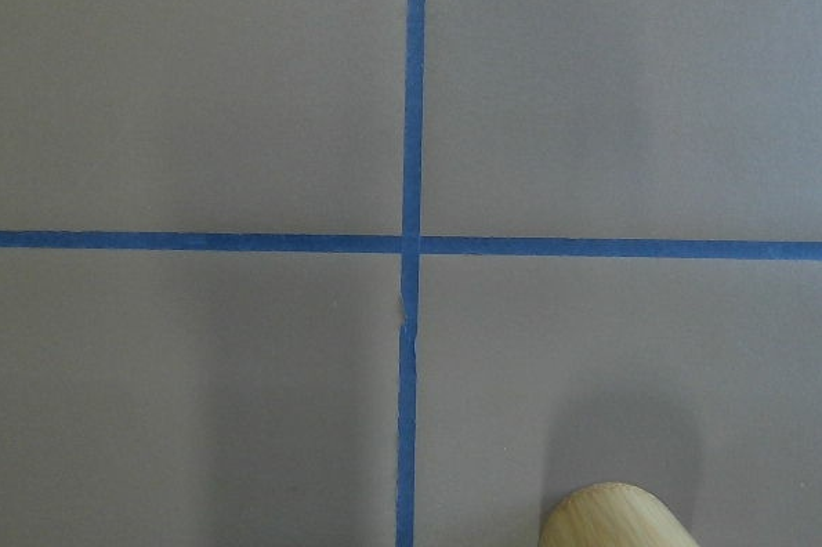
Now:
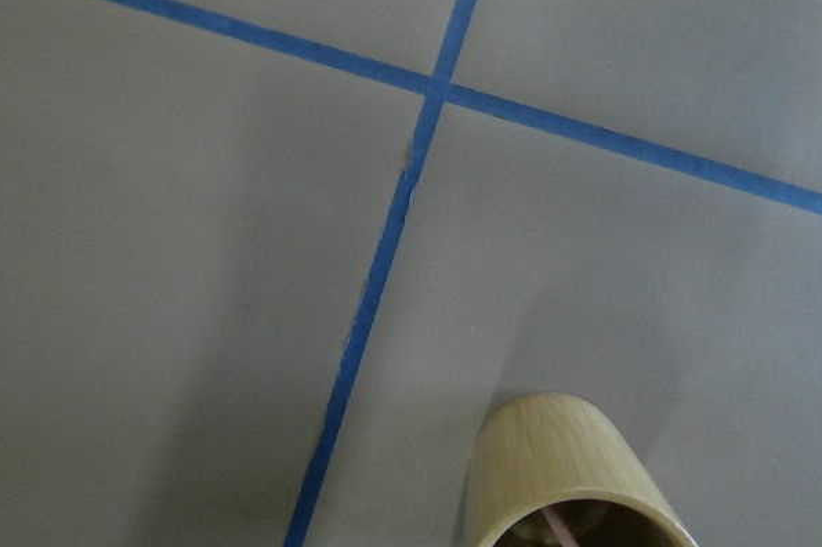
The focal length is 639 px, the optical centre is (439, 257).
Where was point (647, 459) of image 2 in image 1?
[693, 517]
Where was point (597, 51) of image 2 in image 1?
[541, 173]
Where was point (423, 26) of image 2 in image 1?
[381, 194]
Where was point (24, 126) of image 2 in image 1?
[40, 385]
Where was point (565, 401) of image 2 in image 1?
[608, 494]
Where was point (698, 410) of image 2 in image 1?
[724, 461]
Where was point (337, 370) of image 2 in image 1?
[394, 523]
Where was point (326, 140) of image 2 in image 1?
[324, 318]
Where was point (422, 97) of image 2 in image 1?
[398, 255]
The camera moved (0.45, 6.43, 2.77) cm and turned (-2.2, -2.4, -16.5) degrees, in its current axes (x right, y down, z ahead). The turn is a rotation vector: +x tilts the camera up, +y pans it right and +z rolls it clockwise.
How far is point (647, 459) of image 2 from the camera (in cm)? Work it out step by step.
Same point in image 1: (693, 517)
Lens distortion: small
Corrected for the turn = (693, 517) rotated by (2.2, 2.4, 16.5) degrees = (638, 557)
Disparity in y = 557 - 459 = 98 px
Pixels from centre = 557 - 257 = 300 px
Depth = (focal length * move down - pixels from centre * move ahead) / disparity = (639 * 6.43 - 300 * 2.77) / 98 = (4108.77 - 831) / 98 = 3277.77 / 98 = 33.4 cm
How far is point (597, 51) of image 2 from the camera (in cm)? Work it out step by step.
Same point in image 1: (541, 173)
Lens distortion: small
Corrected for the turn = (541, 173) rotated by (2.2, 2.4, 16.5) degrees = (592, 184)
Disparity in y = 184 - 51 = 133 px
Pixels from centre = 184 - 257 = -73 px
Depth = (focal length * move down - pixels from centre * move ahead) / disparity = (639 * 6.43 - (-73) * 2.77) / 133 = (4108.77 - (-202.21)) / 133 = 4310.98 / 133 = 32.4 cm
